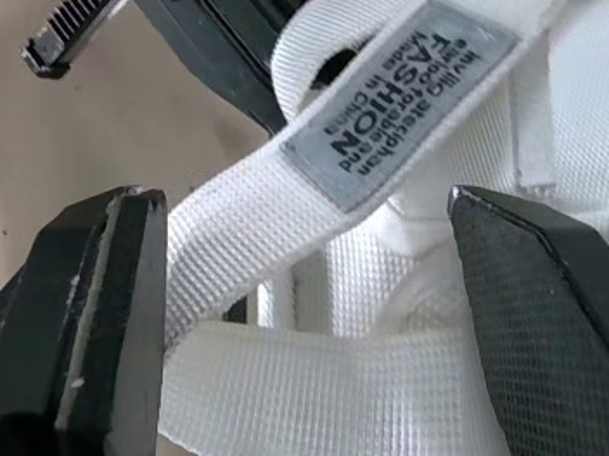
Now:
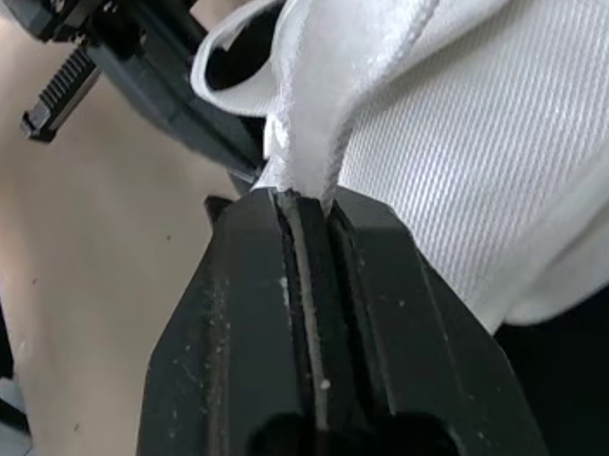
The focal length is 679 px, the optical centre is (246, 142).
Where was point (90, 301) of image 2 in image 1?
hidden
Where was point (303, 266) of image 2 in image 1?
on the gripper
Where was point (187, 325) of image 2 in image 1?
on the gripper
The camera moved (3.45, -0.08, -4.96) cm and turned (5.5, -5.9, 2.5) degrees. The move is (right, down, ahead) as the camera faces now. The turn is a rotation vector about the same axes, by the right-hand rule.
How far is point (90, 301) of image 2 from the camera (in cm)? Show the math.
Match in image 1: hidden, so can't triangulate
Depth ≈ 26.6 cm
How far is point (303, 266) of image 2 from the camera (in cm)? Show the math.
Match in image 1: it moves with the camera, so can't triangulate
Depth ≈ 7.0 cm
